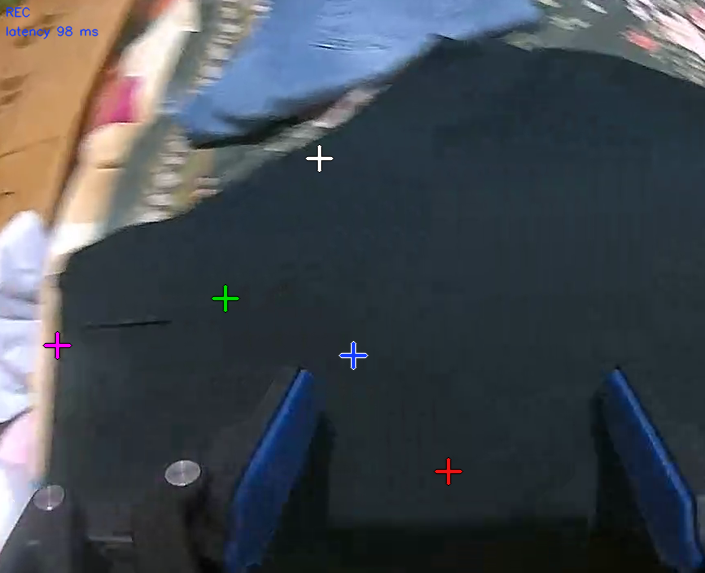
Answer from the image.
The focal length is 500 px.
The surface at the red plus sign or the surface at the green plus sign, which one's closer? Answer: the surface at the red plus sign
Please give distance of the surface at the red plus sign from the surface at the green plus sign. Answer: ~0.113 m
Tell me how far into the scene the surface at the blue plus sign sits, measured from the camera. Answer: ~0.170 m
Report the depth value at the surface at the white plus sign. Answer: ~0.219 m
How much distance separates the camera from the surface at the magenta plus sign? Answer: ~0.222 m
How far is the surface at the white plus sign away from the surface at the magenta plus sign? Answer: ~0.162 m
